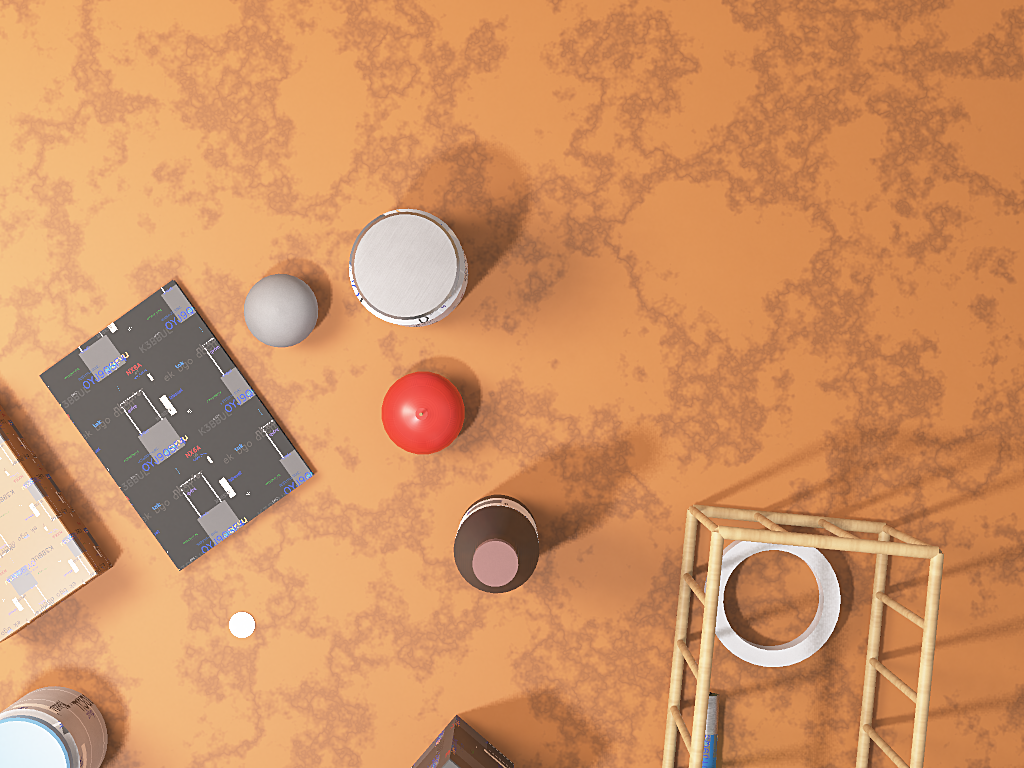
Please give distance of the jar at x=408, y=268 from the book at x=176, y=425. In m, please.
=> 0.25 meters
At what distance from the camera does the book at x=176, y=425 appear? In m, please.
=> 1.59 meters
Checking: how far is the coin at x=242, y=624 from my camera right now? In m, please.
=> 1.60 meters
Estimate the camera's range to the spot at pixel x=462, y=423. In m, please.
=> 1.56 meters
What's the straight distance from the spot at pixel x=202, y=443 over to the coin at x=242, y=624? In m, please.
=> 0.14 meters
Work out how far the jar at x=408, y=268 is from the camera's viewpoint. In m, please.
=> 1.46 meters
For this image, is the spot at pixel x=202, y=443 less than 0.77 meters away from the camera?
=> no
